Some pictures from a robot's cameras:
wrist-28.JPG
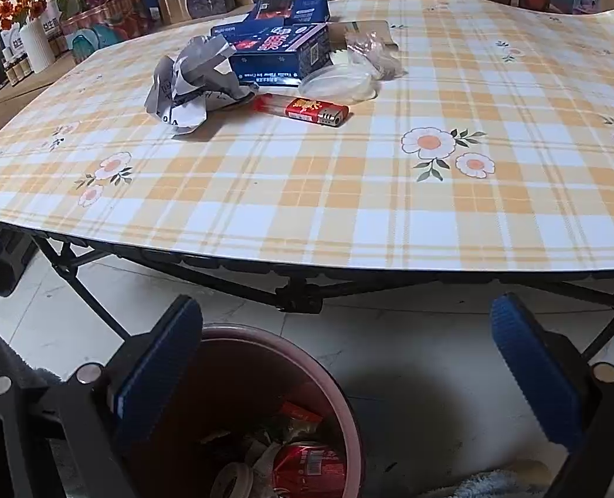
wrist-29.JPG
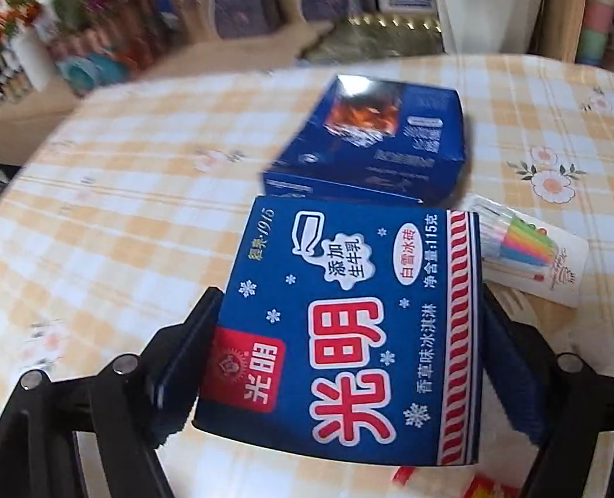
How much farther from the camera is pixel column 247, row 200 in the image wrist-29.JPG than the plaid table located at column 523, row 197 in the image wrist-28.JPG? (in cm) 10.7 cm
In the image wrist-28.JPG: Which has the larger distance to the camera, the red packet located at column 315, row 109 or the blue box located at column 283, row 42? the blue box
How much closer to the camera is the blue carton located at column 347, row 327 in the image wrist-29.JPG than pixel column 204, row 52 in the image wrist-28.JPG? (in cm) 13.9 cm
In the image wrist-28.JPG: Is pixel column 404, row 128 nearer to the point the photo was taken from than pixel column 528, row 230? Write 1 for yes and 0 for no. 0
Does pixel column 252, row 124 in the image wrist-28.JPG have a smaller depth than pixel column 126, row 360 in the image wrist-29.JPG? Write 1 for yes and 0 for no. 0
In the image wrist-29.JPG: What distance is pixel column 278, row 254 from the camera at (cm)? approx. 11.2 cm
